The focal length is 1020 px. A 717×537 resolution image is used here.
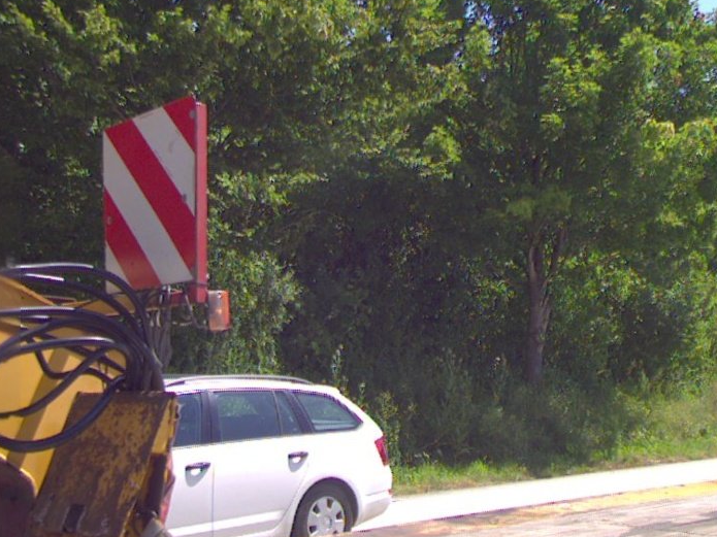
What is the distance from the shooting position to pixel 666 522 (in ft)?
21.0

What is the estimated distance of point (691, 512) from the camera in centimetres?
684

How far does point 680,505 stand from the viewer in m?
7.28

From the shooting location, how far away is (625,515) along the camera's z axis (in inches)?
260

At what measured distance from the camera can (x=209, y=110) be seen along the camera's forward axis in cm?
246

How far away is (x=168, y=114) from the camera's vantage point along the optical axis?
2.54 m

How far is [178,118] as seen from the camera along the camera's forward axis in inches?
99.2
